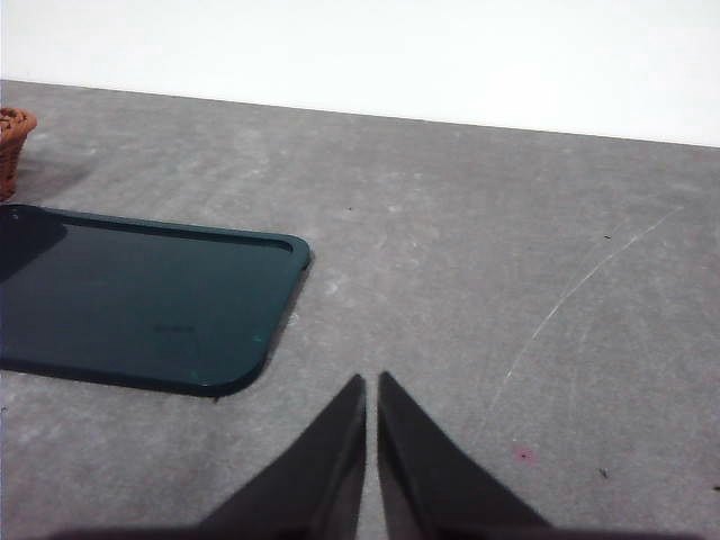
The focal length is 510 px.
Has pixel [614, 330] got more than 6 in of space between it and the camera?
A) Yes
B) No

A

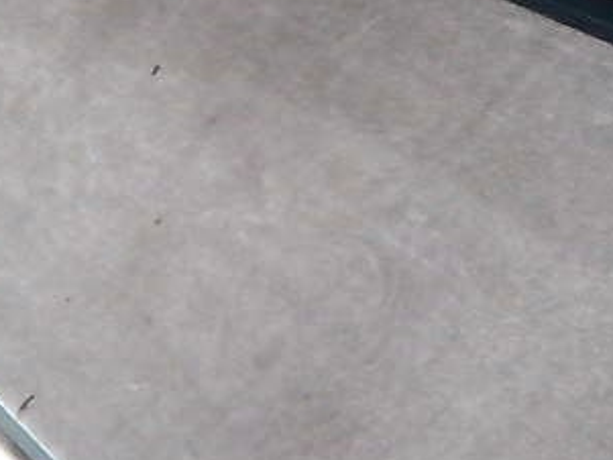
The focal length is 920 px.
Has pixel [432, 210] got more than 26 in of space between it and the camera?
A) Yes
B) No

B

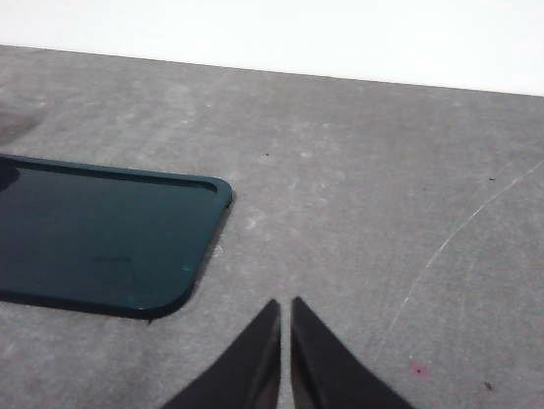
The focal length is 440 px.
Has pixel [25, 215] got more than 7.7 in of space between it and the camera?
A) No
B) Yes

B

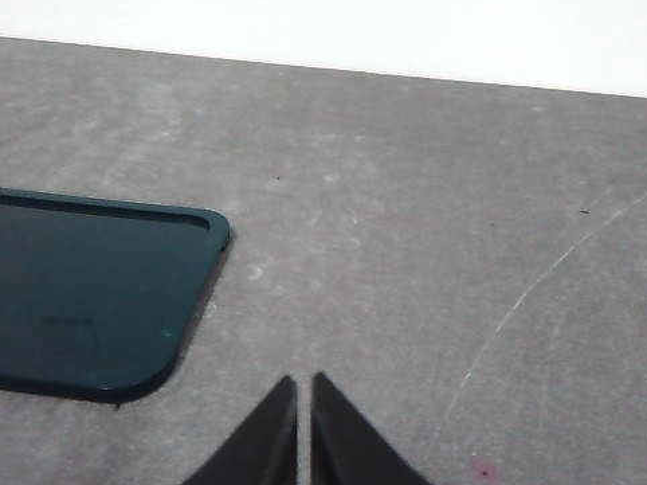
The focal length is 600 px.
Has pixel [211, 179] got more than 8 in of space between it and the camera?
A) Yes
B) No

A

